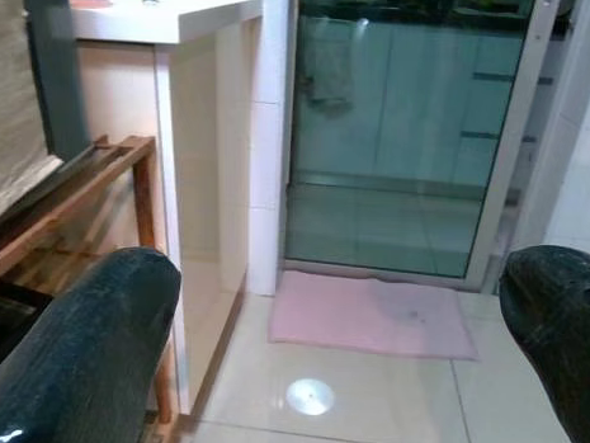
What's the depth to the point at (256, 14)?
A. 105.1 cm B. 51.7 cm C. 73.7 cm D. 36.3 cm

A

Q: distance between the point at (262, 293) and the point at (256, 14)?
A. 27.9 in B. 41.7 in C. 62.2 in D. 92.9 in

A

